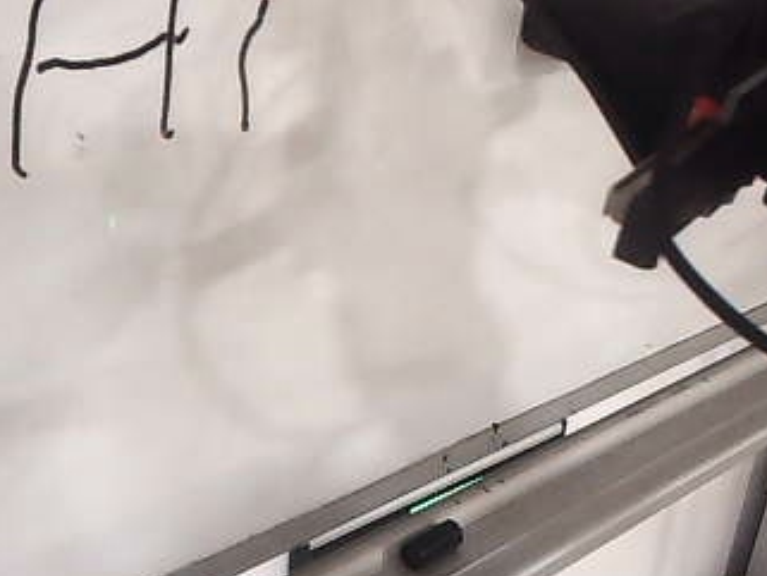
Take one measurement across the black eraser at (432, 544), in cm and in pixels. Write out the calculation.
Real size ≈ 3.5 cm
Edge pixels: (401, 560), (459, 531)
Size in the image = √((459 - 401)² + (560 - 531)²) = 65 px
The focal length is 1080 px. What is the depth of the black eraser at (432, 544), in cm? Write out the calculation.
Depth = focal length · real size / size in the image = 1080 · 3.5 / 65 = 58.2 cm
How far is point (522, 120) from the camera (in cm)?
49.3
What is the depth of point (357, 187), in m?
0.441
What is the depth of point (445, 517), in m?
0.572
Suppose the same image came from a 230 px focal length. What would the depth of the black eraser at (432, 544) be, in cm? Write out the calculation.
Depth = focal length · real size / size in the image = 230 · 3.5 / 65 = 12.4 cm
